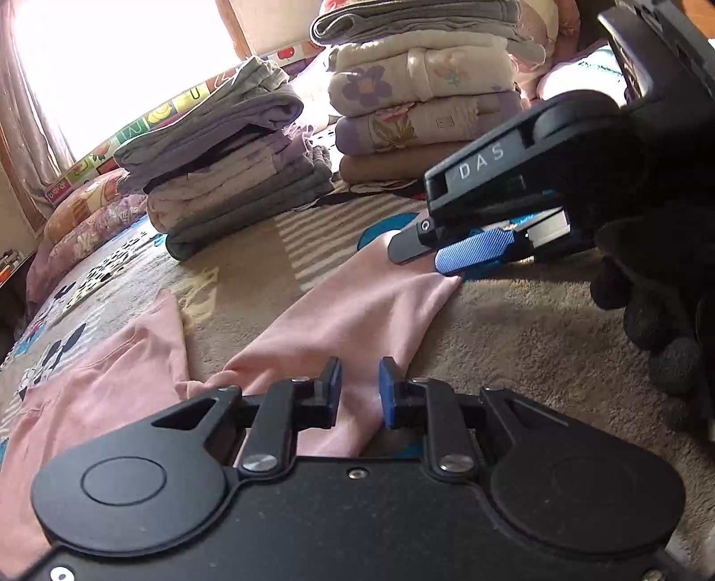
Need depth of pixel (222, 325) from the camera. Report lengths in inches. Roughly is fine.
10 inches
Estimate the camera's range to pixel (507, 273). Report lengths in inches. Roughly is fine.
8 inches
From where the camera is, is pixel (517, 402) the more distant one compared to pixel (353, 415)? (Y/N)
N
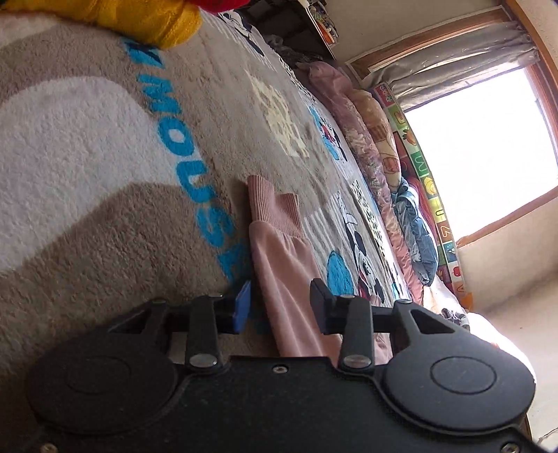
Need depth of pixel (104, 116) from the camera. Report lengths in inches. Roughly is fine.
4 inches
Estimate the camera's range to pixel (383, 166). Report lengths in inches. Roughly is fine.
52 inches
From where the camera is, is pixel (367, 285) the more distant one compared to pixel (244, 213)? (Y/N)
Y
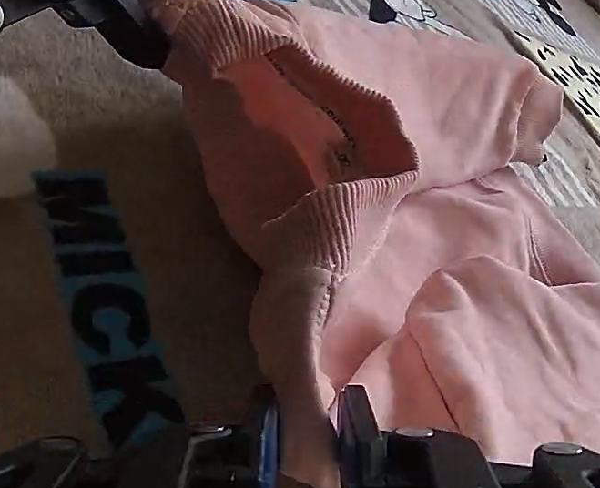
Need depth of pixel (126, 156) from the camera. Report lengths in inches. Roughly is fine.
11 inches
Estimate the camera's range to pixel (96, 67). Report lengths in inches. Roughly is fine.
12 inches
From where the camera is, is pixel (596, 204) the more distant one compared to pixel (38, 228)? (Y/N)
Y
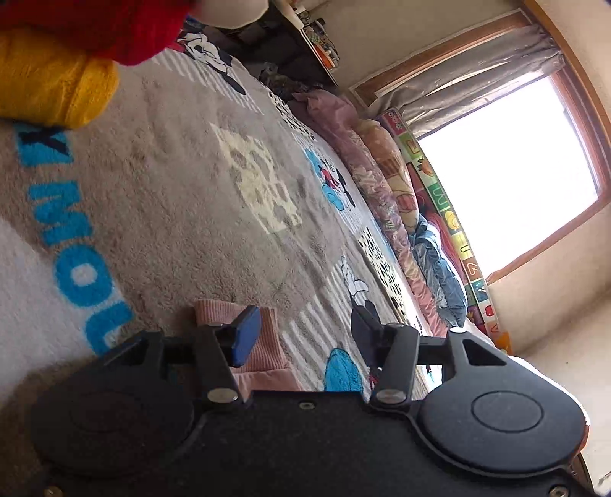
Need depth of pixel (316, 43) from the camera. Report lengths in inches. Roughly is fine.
50 inches
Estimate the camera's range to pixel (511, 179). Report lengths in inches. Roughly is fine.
58 inches
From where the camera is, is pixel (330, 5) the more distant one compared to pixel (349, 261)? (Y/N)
Y
